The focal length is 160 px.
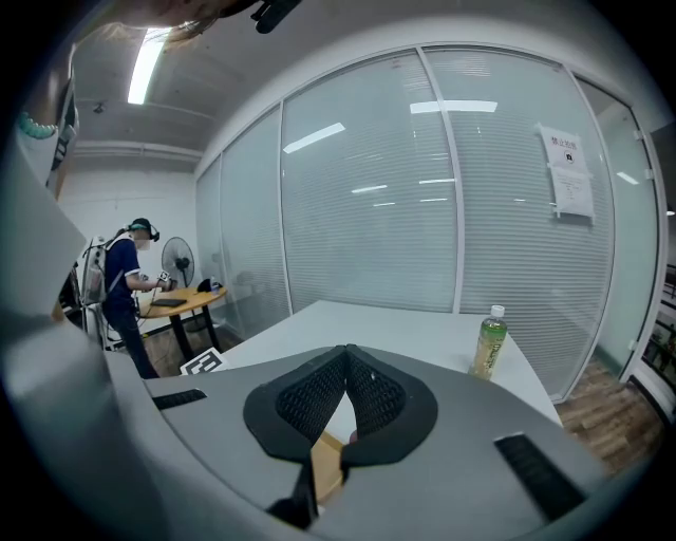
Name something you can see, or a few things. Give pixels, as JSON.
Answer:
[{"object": "person", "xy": [121, 286]}]

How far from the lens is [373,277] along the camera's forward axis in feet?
2.79

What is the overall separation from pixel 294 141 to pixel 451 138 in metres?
0.98

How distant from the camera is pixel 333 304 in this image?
0.93 metres

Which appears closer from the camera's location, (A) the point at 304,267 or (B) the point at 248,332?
(A) the point at 304,267

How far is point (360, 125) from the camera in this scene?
721 mm

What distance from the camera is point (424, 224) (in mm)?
694

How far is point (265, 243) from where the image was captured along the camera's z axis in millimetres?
1173

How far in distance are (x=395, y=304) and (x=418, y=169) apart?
69.7cm

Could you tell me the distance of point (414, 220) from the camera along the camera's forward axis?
71.1 centimetres

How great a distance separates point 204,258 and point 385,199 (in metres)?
2.47

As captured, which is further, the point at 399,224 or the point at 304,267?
the point at 304,267

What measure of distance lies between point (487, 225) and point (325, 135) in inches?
40.14

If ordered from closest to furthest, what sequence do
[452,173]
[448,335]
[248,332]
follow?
[448,335]
[452,173]
[248,332]

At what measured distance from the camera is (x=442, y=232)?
66.3 cm

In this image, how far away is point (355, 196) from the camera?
81.5cm

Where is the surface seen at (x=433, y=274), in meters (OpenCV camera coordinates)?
(0.444, 0.025, 0.710)

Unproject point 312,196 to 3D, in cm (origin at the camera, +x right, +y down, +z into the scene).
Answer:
(-18.4, -45.3, 92.9)
